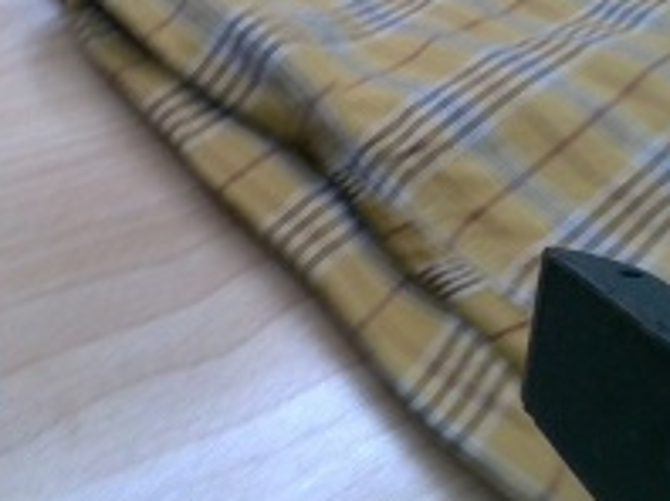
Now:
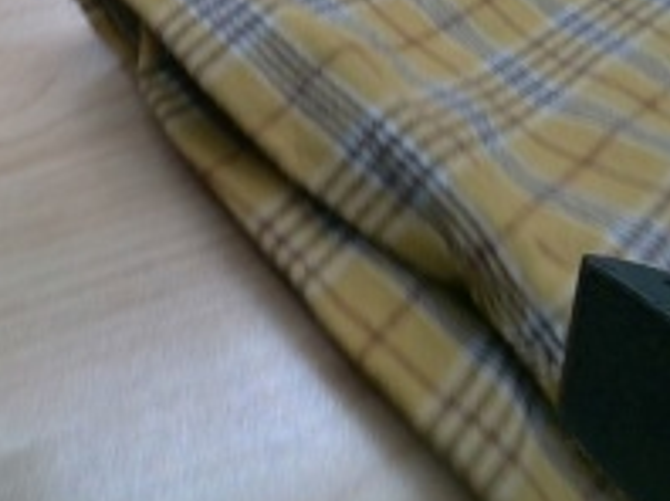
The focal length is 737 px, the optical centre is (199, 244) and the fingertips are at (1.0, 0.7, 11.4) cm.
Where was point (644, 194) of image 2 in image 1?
[445, 74]
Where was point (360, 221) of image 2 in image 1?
[226, 96]
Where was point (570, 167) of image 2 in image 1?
[394, 64]
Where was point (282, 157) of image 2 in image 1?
[166, 53]
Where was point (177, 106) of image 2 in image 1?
[97, 31]
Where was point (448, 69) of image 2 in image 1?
[308, 4]
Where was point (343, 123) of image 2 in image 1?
[207, 26]
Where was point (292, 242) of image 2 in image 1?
[177, 114]
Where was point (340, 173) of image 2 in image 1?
[208, 61]
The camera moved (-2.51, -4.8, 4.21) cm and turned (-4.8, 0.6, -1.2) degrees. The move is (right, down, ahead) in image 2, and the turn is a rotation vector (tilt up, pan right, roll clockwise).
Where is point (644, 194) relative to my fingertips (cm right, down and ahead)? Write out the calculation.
Match in image 1: (445, 74)
Lens distortion: small
Without the rotation = (445, 74) rotated by (4.8, -0.6, 1.2) degrees = (446, 14)
Disparity in x = 446 - 644 = -198 px
Pixels from centre = 446 - 199 = 247 px
Depth = (focal length × move right - pixels from centre × move ahead) / disparity = (737 × (-2.51) - 247 × 4.21) / (-198) = (-1849.87 - 1039.87) / (-198) = -2889.74 / (-198) = 14.6 cm
Right of the camera = (x - centre x) × depth / focal length = (644 - 199) × 14.6 / 737 = 8.8 cm
Down from the camera = (y - centre y) × depth / focal length = (194 - 244) × 14.6 / 737 = -1.0 cm
Offset = (right, down, depth) - fingertips = (8.8, -1.0, 14.6) - (1.0, 0.7, 11.4) = (7.8, -1.7, 3.2) cm
Between the fingers? no
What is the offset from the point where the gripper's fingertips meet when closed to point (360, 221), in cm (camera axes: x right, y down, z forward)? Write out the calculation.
Match in image 1: (226, 96)
Lens distortion: small
Without the rotation = (226, 96) rotated by (4.8, -0.6, 1.2) degrees = (223, 31)
Disparity in y = 31 - 221 = -190 px
Pixels from centre = 31 - 244 = -213 px
Depth = (focal length × move down - pixels from centre × move ahead) / disparity = (737 × (-4.8) - (-213) × 4.21) / (-190) = (-3537.6 - (-896.73)) / (-190) = -2640.87 / (-190) = 13.9 cm
Right of the camera = (x - centre x) × depth / focal length = (360 - 199) × 13.9 / 737 = 3.0 cm
Down from the camera = (y - centre y) × depth / focal length = (221 - 244) × 13.9 / 737 = -0.4 cm
Offset = (right, down, depth) - fingertips = (3.0, -0.4, 13.9) - (1.0, 0.7, 11.4) = (2.0, -1.1, 2.5) cm
Between the fingers? no
